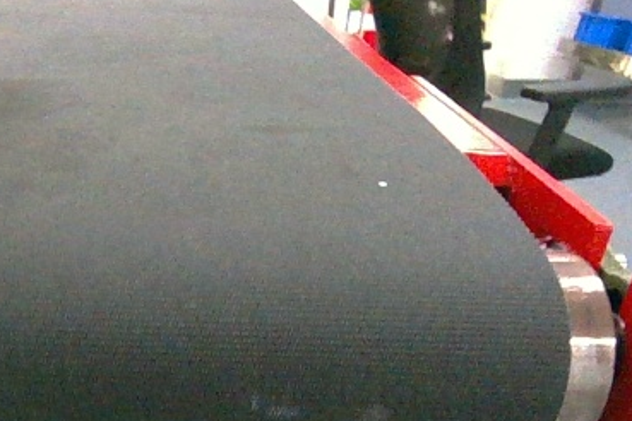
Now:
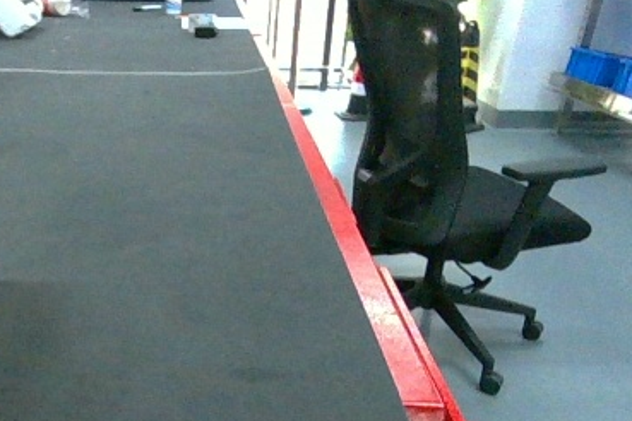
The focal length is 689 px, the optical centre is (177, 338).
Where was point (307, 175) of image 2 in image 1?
[322, 29]
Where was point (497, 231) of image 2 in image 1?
hidden
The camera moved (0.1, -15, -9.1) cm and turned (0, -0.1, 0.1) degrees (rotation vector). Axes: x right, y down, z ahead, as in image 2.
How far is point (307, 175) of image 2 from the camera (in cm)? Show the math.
Same point in image 1: (322, 29)
Lens distortion: small
Corrected for the turn = (322, 29) rotated by (0, 0.1, -0.1) degrees = (323, 29)
Disparity in y = 29 - 175 = -146 px
Pixels from centre = 29 - 338 = -309 px
Depth = (focal length · move down - pixels from centre · move ahead) / disparity = (689 · (-15) - (-309) · (-9.1)) / (-146) = (-10335 - 2811.9) / (-146) = -13146.9 / (-146) = 90.0 cm
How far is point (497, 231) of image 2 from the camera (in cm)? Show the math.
Same point in image 1: hidden, so can't triangulate
Depth ≈ 168.0 cm
